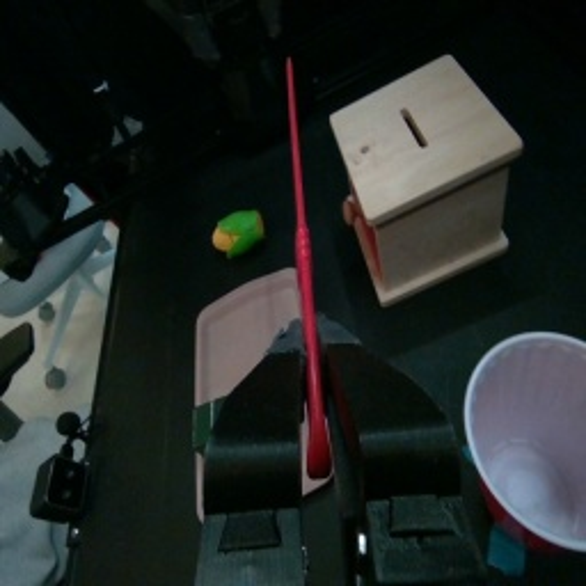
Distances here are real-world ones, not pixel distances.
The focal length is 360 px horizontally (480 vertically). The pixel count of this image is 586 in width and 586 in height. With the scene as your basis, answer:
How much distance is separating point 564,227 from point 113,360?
0.521 metres

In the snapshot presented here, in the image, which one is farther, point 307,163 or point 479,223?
point 307,163

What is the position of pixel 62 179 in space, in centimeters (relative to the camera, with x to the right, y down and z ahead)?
(-42.5, -15.9, 65.9)

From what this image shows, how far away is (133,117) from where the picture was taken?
67.1 centimetres

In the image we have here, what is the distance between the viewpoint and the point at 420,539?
69 millimetres

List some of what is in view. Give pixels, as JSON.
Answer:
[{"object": "knife", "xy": [310, 307]}]

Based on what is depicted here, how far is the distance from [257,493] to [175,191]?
630 millimetres

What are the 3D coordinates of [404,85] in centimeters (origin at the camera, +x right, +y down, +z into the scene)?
(11.8, -16.5, 37.7)

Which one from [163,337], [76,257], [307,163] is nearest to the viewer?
[163,337]

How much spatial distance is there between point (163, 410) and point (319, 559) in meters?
0.212

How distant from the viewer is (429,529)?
70mm

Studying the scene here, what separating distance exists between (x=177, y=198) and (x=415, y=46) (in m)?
0.448

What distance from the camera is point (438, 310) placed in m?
0.341

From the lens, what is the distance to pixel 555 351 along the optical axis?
22.4 centimetres

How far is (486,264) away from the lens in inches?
13.72

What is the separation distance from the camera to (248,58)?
52.2 centimetres

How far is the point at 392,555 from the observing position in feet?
0.222

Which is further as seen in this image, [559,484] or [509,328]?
[509,328]
